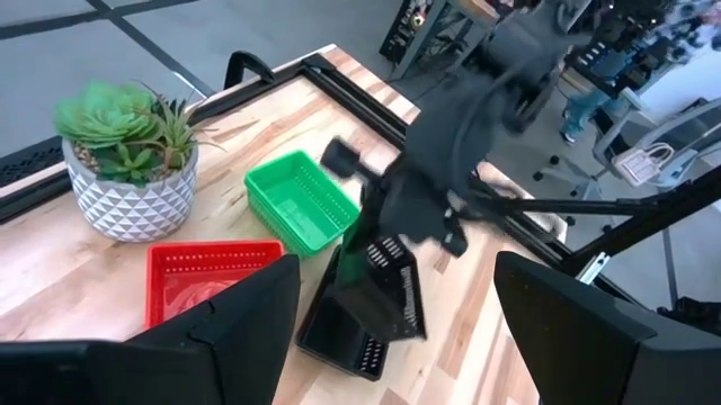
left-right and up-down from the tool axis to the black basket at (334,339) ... left 0.051 m, then down 0.278 m
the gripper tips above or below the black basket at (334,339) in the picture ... above
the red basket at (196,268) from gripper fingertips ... 0.420 m
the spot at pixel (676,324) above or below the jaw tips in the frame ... below
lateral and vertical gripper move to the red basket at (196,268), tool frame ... left 0.224 m, then down 0.176 m
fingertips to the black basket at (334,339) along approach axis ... 0.300 m
